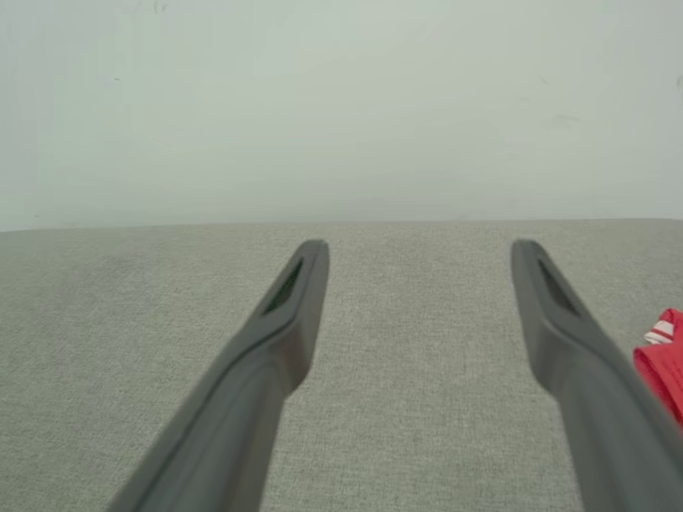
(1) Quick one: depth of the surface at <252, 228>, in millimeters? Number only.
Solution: 584
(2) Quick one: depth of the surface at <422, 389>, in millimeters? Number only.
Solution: 316
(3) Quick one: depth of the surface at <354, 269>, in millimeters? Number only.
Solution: 455
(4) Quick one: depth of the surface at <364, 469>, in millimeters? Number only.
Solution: 279
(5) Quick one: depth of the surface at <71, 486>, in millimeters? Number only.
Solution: 310
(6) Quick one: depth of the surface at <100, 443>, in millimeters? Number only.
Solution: 331
